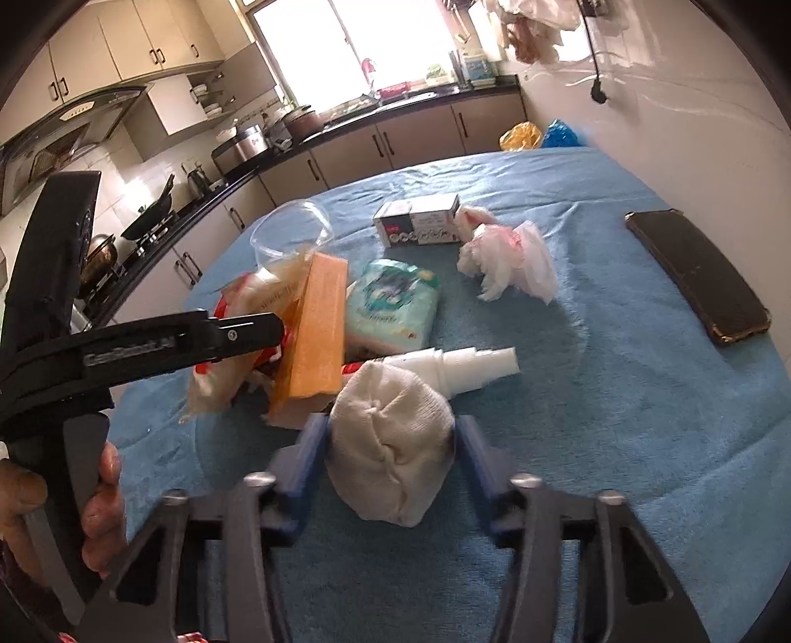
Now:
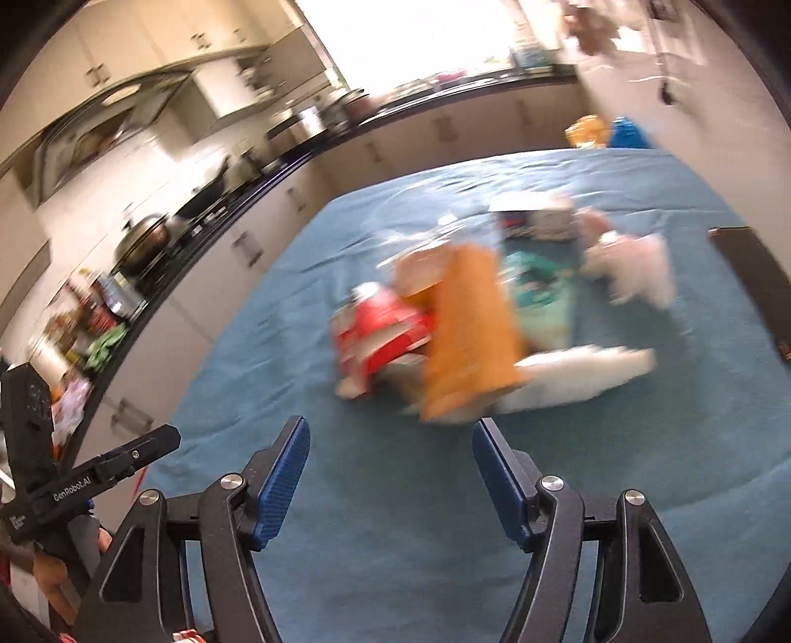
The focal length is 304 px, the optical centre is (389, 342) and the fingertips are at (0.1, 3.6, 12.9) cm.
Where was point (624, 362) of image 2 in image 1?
[480, 362]
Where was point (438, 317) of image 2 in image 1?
[290, 328]
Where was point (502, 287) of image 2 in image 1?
[356, 294]
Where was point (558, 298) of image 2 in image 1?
[410, 301]
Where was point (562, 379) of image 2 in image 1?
[394, 384]
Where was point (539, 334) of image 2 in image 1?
[386, 338]
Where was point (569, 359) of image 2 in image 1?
[405, 362]
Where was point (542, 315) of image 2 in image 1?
[392, 318]
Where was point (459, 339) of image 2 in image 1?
[292, 348]
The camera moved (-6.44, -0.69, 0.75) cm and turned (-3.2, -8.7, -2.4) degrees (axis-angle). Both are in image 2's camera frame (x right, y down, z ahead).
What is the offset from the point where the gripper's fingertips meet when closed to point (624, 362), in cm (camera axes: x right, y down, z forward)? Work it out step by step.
Same point in image 1: (480, 362)
Lens distortion: too large to triangulate
Estimated depth ≈ 12.9 cm
Right of the camera ≈ 12.7 cm
Down from the camera ≈ 1.1 cm
From the fingertips = (right, down, depth) - fingertips = (12.7, 1.1, 12.9) - (0.1, 3.6, 12.9) = (12.6, -2.5, 0.0) cm
Would the fingertips close on that exact spot? no
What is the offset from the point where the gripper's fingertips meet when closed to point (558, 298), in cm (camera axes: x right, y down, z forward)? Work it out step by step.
Same point in image 1: (410, 301)
Lens distortion: too large to triangulate
Estimated depth ≈ 17.2 cm
Right of the camera ≈ 10.8 cm
Down from the camera ≈ -2.8 cm
From the fingertips = (right, down, depth) - fingertips = (10.8, -2.8, 17.2) - (0.1, 3.6, 12.9) = (10.7, -6.4, 4.3) cm
Would the fingertips close on that exact spot? no
